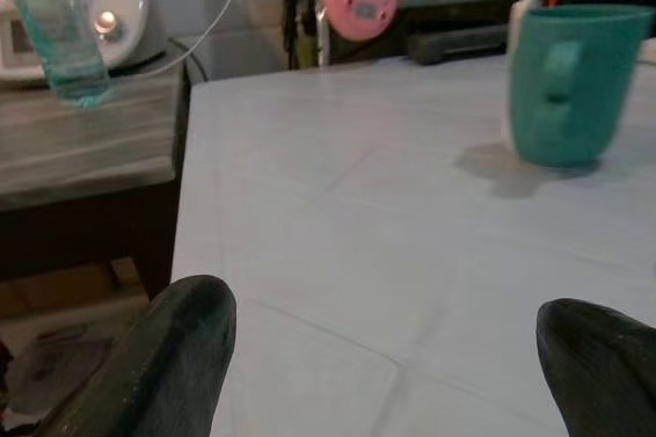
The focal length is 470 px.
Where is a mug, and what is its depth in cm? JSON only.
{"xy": [570, 82], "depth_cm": 27.7}
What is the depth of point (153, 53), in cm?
78.1
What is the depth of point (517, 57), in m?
0.301
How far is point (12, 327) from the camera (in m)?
0.898
